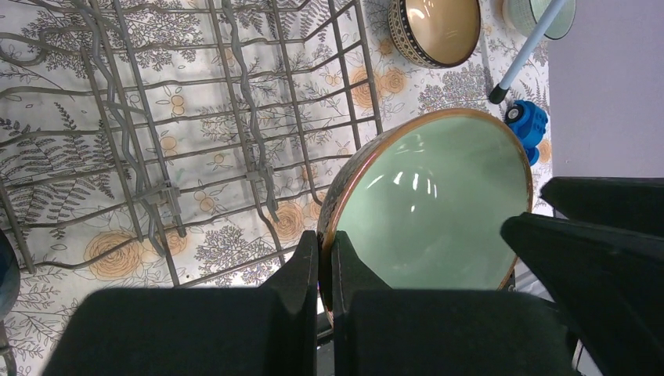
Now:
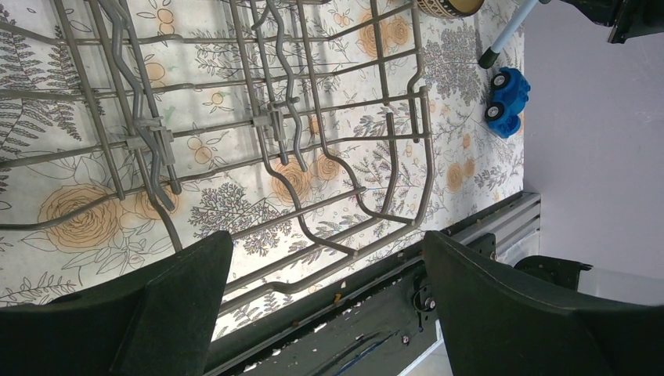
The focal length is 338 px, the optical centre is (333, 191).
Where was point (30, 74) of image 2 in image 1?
[82, 155]
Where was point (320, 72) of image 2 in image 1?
[311, 128]
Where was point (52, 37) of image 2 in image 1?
[95, 129]
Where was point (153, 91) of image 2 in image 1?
[165, 159]
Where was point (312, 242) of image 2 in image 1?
hidden
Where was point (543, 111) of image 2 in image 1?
[577, 138]
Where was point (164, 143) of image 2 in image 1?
[170, 199]
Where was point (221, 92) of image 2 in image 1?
[222, 153]
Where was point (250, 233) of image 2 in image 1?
[247, 266]
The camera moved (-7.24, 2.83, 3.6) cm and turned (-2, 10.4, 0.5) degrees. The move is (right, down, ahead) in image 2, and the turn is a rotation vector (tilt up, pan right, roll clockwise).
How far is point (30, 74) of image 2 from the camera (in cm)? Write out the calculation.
Match in image 1: (82, 155)
Lens distortion: small
With the camera's turn undone = (82, 155) rotated by (2, -10.4, -0.5) degrees = (-32, 138)
Shift in y = 138 - 74 = 64 px
Pixels from centre = 138 - 191 = -53 px
Depth = (focal length * move down - pixels from centre * move ahead) / shift = (338 * 2.83 - (-53) * 3.6) / 64 = (956.54 - (-190.8)) / 64 = 1147.34 / 64 = 17.9 cm
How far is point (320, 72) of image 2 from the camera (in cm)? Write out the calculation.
Match in image 1: (311, 128)
Lens distortion: small
With the camera's turn undone = (311, 128) rotated by (2, -10.4, -0.5) degrees = (247, 114)
Shift in x = 247 - 320 = -73 px
Pixels from centre = 247 - 333 = -86 px
Depth = (focal length * move right - pixels from centre * move ahead) / shift = (338 * (-7.24) - (-86) * 3.6) / (-73) = (-2447.12 - (-309.6)) / (-73) = -2137.52 / (-73) = 29.3 cm
